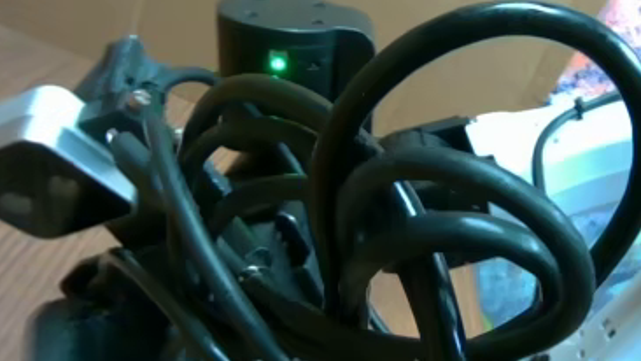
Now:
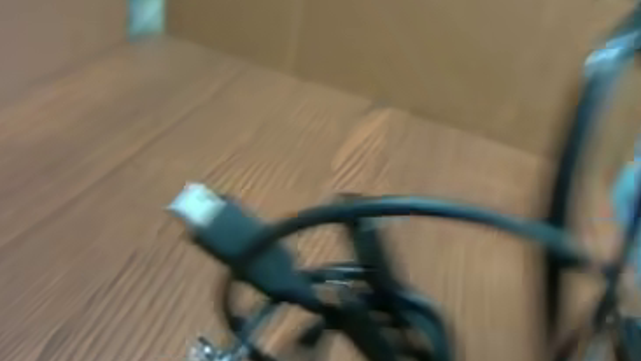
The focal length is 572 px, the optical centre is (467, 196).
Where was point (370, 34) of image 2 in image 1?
hidden
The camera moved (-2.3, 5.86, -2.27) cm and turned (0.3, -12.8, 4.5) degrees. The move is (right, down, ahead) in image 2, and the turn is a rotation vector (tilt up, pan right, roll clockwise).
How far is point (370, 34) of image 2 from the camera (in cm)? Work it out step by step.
In image 1: hidden, so can't triangulate
Estimated depth ~ 90.4 cm
